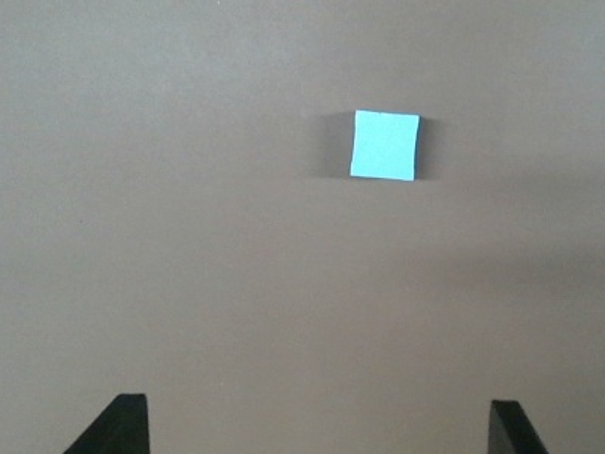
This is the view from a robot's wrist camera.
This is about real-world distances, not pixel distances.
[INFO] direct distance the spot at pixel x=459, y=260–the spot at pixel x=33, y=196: 46 centimeters
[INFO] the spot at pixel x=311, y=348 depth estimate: 64 centimeters
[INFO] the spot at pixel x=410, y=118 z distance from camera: 53 centimeters
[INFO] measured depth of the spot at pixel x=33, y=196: 65 centimeters
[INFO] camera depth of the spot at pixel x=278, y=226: 62 centimeters
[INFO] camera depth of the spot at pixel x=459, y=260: 60 centimeters
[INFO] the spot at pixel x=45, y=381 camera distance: 69 centimeters
